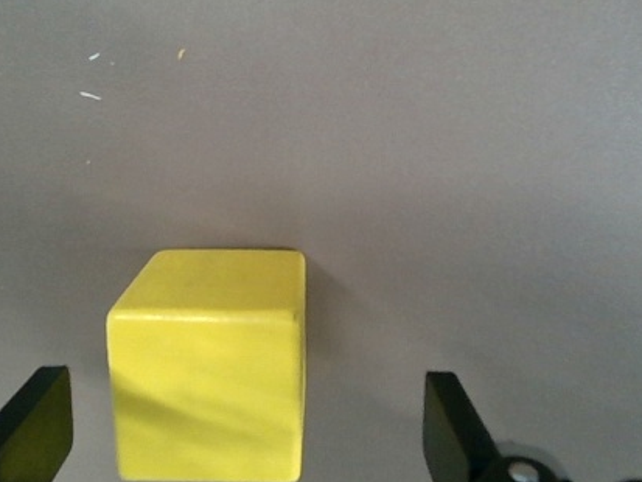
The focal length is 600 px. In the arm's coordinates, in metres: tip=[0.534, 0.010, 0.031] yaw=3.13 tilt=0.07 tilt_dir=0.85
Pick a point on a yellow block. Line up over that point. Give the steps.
Yellow block: at (207, 386)
Where the gripper would land: (253, 386)
Error right in the image ≈ -0.011 m
Error up in the image ≈ 0.007 m
Image right, in the arm's axes = (cos(yaw), sin(yaw)) = (cos(3.13), sin(3.13)) = (-1.000, 0.012)
Image up, in the arm's axes = (-sin(yaw), cos(yaw)) = (-0.012, -1.000)
Move = error right · image right + error up · image up = -0.011 · (-1.000, 0.012) + 0.007 · (-0.012, -1.000) = (0.011, -0.007) m
Goal = tip + move = (0.534, 0.010) + (0.011, -0.007) = (0.545, 0.003) m
Distance to move = √(0.011² + (-0.007)²) = 0.013 m
Already lined up (within 0.02 m)? 0.013 < 0.02, so yes
